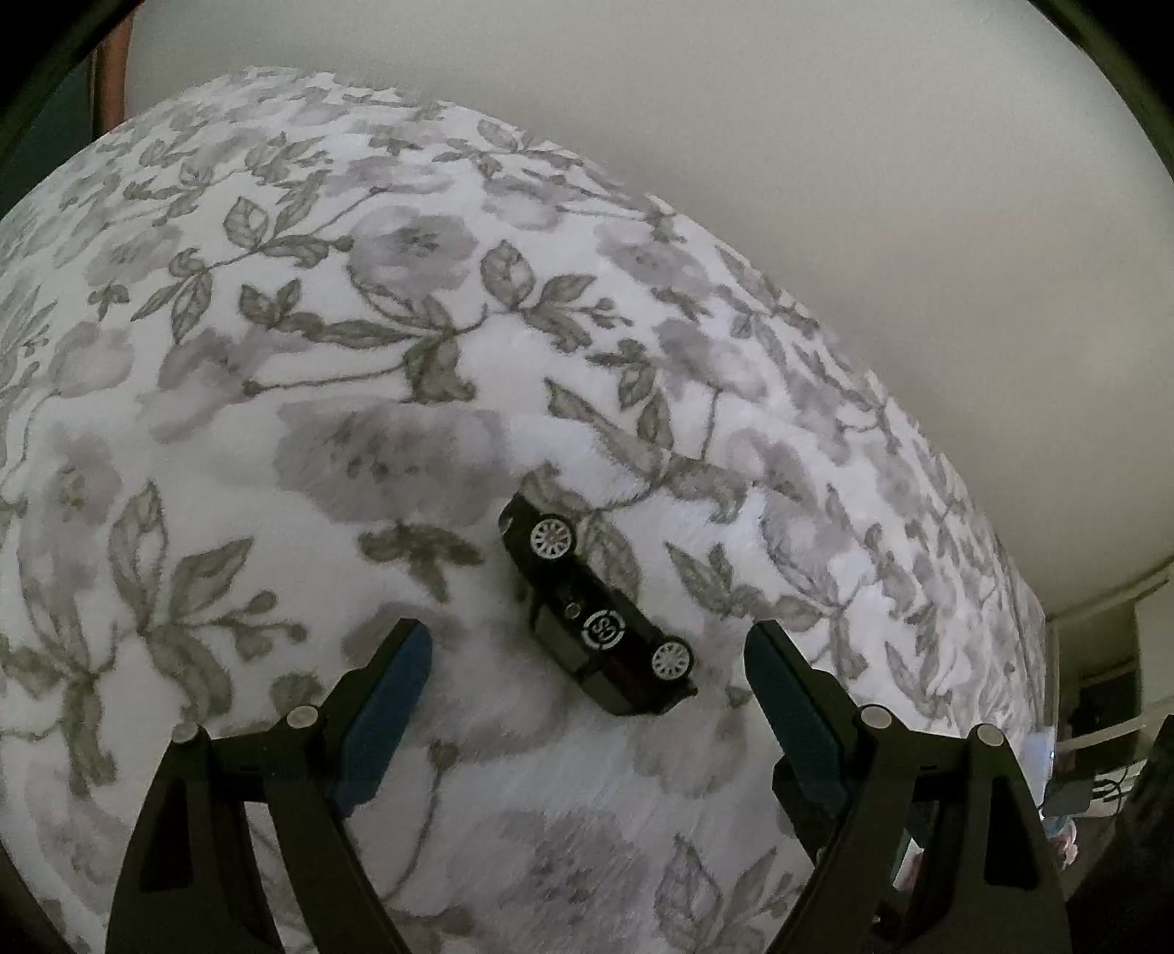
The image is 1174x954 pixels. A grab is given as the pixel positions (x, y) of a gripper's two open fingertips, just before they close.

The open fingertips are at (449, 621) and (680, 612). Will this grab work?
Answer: Yes

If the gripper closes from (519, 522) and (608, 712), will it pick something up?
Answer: No

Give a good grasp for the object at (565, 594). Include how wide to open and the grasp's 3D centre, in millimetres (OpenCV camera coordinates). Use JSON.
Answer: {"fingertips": [[511, 681], [612, 575]], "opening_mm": 45, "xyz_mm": [-6, 35, 126]}

